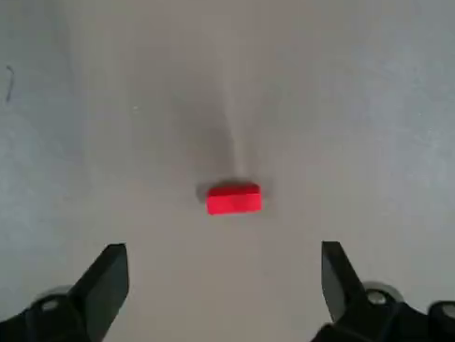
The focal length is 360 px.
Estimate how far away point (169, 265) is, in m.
0.23
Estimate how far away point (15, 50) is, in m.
0.20
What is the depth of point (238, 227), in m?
0.22
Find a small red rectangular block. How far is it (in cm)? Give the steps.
Position in the image: (232, 199)
Edges: (206, 201), (261, 196)
Size in the image = √((261 − 206)² + (201 − 196)²) = 55 px
Actual size ≈ 3.2 cm
Distance = focal length × actual size / size in the image = 360 × 3.2 / 55 = 20.9 cm
